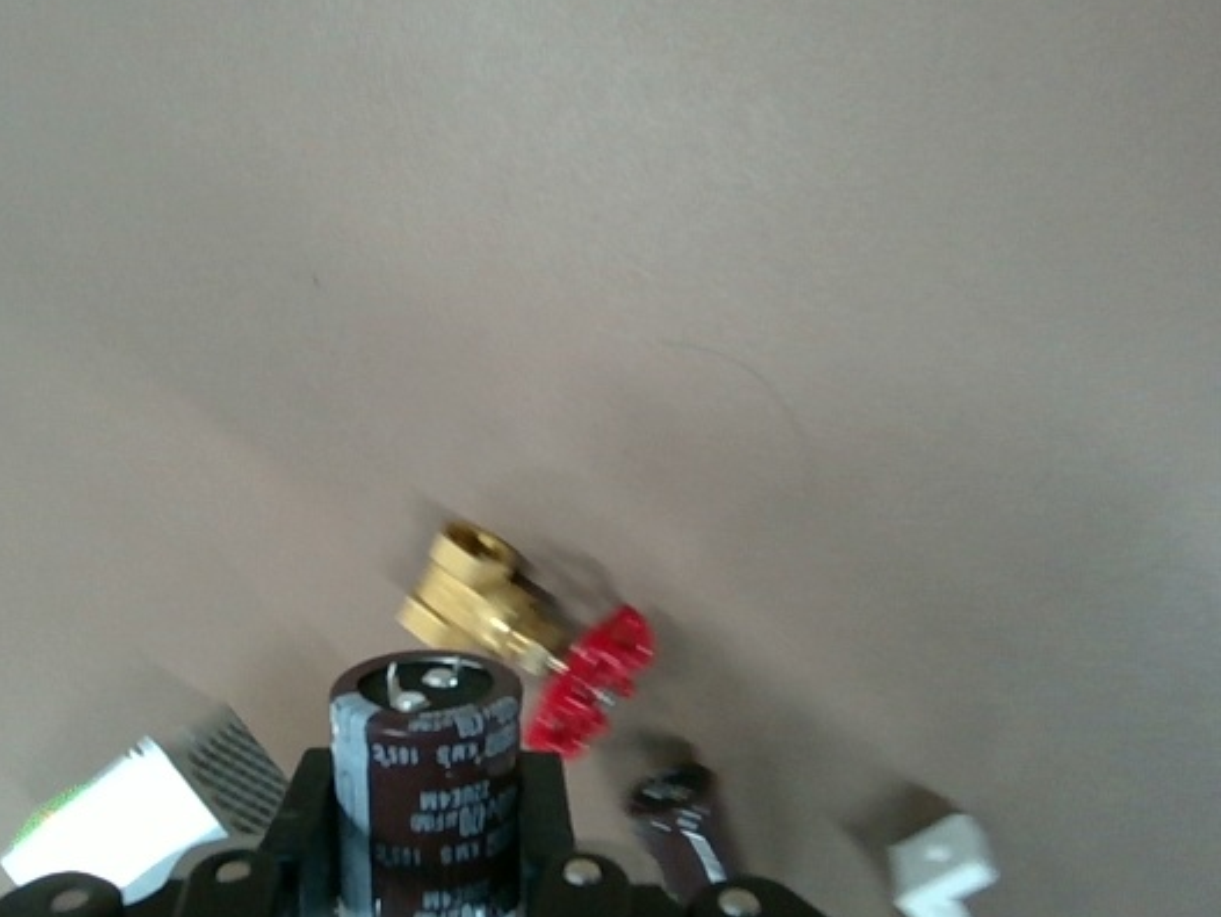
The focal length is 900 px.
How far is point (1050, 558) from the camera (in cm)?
24.6
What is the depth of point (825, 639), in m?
0.268
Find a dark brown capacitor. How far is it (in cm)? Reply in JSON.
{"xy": [425, 820], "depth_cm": 13.1}
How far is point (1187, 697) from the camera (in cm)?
24.4
